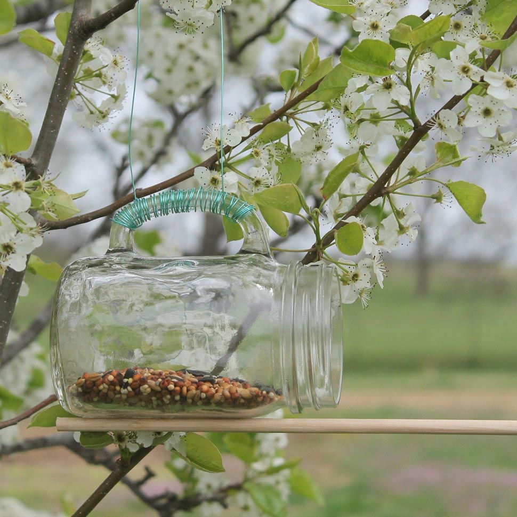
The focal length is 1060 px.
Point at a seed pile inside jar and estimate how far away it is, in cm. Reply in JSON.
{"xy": [171, 390], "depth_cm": 47.7}
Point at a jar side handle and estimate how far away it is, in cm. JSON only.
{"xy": [189, 204], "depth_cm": 50.1}
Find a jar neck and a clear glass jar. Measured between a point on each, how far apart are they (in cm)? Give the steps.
Jar neck: pixel (310, 337), depth ≈ 47.8 cm
Clear glass jar: pixel (195, 333), depth ≈ 48.7 cm
Difference across the image ≈ 5.2 cm
Depth difference = 48.7 - 47.8 = 0.9 cm
Straight-line distance = sqrt(difference across the image^2 + depth difference^2) = sqrt(5.2^2 + 0.9^2) = 5.3 cm
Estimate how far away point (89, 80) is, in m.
0.572
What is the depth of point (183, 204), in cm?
50.2
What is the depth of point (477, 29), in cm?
49.2
